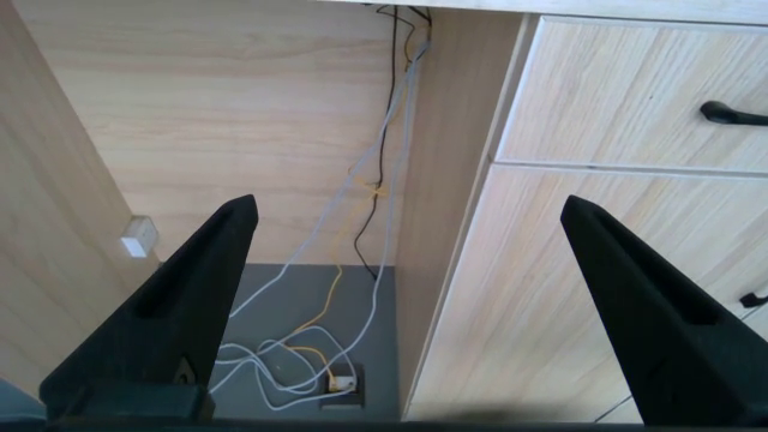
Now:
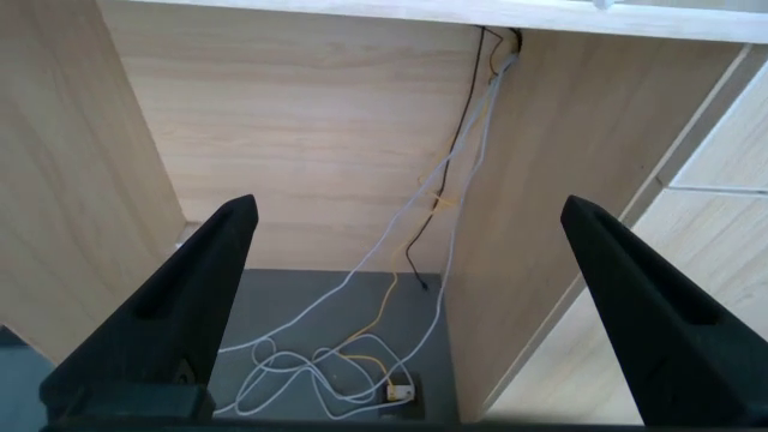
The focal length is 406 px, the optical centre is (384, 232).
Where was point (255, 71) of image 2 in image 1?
[177, 63]
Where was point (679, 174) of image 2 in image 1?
[500, 149]
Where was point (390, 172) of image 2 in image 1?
[327, 163]
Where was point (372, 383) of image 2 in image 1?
[314, 374]
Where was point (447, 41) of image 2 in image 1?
[361, 30]
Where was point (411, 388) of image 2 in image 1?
[353, 379]
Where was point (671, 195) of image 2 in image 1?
[501, 170]
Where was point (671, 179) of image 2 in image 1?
[495, 154]
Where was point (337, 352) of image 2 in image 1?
[283, 343]
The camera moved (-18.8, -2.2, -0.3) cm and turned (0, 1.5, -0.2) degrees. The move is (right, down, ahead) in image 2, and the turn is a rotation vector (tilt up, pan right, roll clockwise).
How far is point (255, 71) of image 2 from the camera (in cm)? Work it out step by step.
Match in image 1: (177, 63)
Lens distortion: small
Corrected for the turn = (177, 63) rotated by (0, -1.5, 0.2) degrees = (164, 60)
Parallax in x = 164 − 255 = -91 px
Pixels from centre = 164 − 384 = -220 px
Depth = (focal length × move right − pixels from centre × move ahead) / parallax = (406 × (-18.8) − (-220) × (-0.3)) / (-91) = (-7632.8 − 66) / (-91) = -7698.8 / (-91) = 84.6 cm
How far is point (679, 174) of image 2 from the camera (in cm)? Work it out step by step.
Match in image 1: (500, 149)
Lens distortion: small
Corrected for the turn = (500, 149) rotated by (0, -1.5, 0.2) degrees = (489, 150)
Parallax in x = 489 − 679 = -190 px
Pixels from centre = 489 − 384 = 105 px
Depth = (focal length × move right − pixels from centre × move ahead) / parallax = (406 × (-18.8) − 105 × (-0.3)) / (-190) = (-7632.8 − (-31.5)) / (-190) = -7601.3 / (-190) = 40.0 cm
